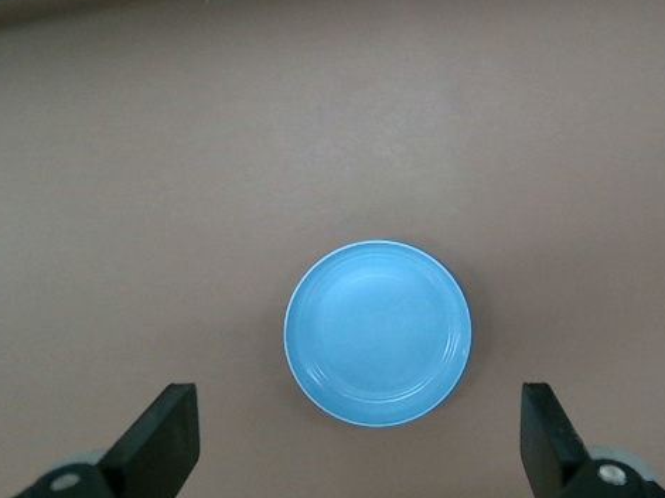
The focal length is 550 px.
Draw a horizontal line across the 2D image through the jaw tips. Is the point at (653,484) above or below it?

below

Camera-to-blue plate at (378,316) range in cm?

59.9

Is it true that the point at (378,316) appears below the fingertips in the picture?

no

